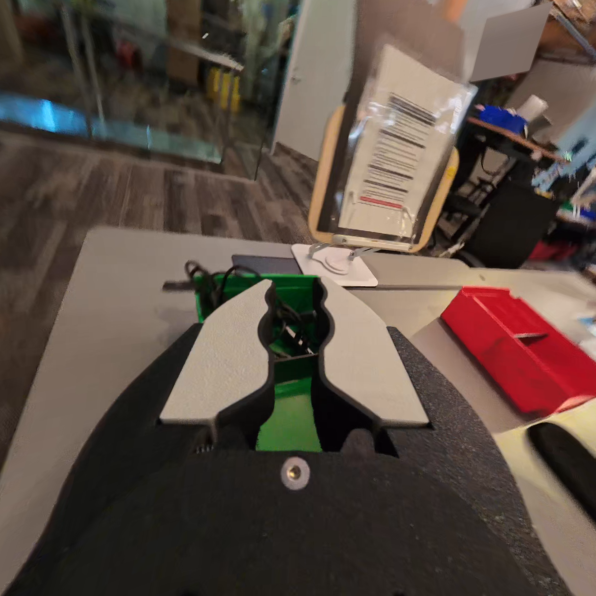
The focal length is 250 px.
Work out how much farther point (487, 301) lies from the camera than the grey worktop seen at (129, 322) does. Around 330 mm
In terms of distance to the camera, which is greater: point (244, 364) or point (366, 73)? Point (366, 73)
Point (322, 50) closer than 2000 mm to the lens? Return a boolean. False
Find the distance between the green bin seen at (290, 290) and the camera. Around 446 mm
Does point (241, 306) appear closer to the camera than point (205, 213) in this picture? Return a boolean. True
